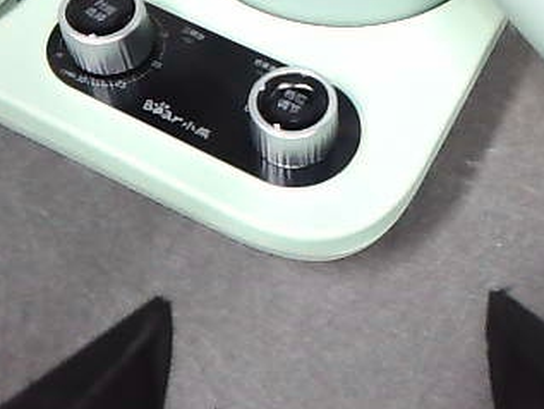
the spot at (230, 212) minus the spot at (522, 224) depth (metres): -0.049
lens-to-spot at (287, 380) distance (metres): 0.305
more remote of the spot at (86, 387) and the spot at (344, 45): spot at (344, 45)
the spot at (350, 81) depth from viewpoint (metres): 0.306
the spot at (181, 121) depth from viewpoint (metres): 0.298
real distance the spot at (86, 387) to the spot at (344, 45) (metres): 0.241
